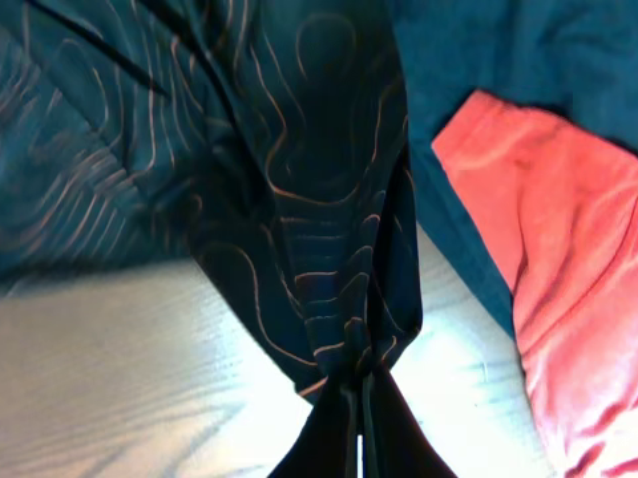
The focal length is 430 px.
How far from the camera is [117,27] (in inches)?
10.98

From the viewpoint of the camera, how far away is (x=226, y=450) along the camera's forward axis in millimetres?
364

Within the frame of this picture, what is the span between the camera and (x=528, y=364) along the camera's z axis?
300mm

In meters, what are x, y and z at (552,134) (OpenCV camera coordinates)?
(0.138, -0.062, 0.242)

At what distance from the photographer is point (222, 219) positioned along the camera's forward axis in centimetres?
30.5

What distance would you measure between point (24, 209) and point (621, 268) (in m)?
0.401

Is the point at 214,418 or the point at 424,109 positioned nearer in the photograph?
the point at 424,109

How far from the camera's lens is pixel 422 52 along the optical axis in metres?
0.258

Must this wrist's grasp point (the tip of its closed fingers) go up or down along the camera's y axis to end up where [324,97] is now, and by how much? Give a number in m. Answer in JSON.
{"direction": "up", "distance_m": 0.122}

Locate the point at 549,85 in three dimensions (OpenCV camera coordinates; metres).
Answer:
(0.134, -0.089, 0.239)

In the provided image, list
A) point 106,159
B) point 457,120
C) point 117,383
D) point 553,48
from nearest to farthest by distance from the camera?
1. point 553,48
2. point 457,120
3. point 106,159
4. point 117,383

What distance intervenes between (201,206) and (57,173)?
4.02 inches

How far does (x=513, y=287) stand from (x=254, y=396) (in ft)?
0.708

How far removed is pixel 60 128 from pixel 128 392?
0.672ft

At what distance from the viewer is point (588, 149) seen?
23.5 centimetres

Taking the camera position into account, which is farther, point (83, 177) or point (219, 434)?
point (219, 434)

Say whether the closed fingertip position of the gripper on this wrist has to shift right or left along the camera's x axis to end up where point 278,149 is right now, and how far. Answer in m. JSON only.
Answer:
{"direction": "left", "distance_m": 0.033}

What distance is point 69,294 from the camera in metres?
0.338

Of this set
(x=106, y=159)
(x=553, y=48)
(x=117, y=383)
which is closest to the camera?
(x=553, y=48)

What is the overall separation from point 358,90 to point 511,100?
93 mm

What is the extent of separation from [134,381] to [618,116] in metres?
0.384

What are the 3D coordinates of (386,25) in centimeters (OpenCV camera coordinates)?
(4.1, -12.8, 25.4)

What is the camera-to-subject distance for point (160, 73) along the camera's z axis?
0.933 feet

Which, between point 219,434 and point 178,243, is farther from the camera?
point 219,434

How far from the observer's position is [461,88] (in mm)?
262

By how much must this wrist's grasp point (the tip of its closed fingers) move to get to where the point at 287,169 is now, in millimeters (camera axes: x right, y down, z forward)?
(-27, -78, 181)

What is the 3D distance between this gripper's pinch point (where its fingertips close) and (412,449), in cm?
3.5
